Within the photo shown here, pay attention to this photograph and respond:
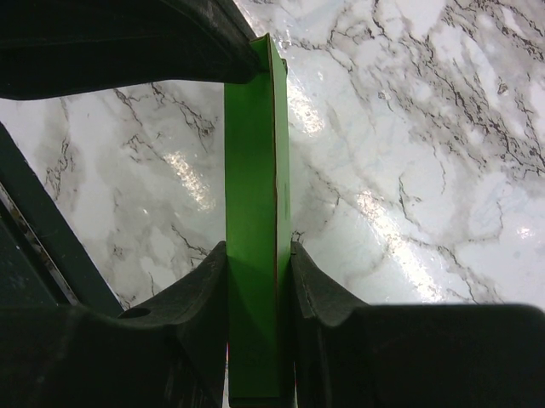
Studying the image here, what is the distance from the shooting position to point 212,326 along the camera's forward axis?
0.09 metres

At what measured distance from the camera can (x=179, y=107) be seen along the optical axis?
21.0 cm

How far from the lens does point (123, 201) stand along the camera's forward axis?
8.54 inches

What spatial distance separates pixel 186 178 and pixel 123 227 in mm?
54

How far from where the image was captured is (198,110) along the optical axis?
209mm

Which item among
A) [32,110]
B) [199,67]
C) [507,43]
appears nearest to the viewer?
[199,67]

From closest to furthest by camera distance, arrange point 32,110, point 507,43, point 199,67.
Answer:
1. point 199,67
2. point 507,43
3. point 32,110

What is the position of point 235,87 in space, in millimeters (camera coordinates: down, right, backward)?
(-43, -14, -122)

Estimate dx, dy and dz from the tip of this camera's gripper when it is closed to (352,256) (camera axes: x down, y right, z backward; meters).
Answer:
(0.012, 0.054, -0.059)

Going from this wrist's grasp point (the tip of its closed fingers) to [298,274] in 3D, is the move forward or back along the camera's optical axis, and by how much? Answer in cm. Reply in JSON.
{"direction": "back", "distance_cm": 4.6}

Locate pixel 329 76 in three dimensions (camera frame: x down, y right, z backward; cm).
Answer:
(-7.9, 3.3, -20.2)

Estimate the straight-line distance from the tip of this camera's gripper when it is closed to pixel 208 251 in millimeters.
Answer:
76

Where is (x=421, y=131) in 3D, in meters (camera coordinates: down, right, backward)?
(-0.045, 0.088, -0.200)

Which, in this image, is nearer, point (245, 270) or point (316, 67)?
point (245, 270)

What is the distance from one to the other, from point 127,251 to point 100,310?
0.05m

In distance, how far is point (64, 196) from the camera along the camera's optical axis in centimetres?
22.0

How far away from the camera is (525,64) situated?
193 mm

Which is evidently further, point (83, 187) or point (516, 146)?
point (83, 187)

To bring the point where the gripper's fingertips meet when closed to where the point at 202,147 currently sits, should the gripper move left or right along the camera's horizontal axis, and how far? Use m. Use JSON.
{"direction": "left", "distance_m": 0.040}

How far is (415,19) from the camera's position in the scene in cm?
19.6

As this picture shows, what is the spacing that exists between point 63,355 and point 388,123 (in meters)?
0.20

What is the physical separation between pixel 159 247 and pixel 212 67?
14.4 cm

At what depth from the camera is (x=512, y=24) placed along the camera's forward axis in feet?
0.63

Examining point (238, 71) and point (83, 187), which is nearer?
point (238, 71)

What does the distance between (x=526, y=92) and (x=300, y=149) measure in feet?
0.45

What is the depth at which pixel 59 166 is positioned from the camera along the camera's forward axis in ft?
0.72

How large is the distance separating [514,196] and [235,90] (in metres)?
0.18
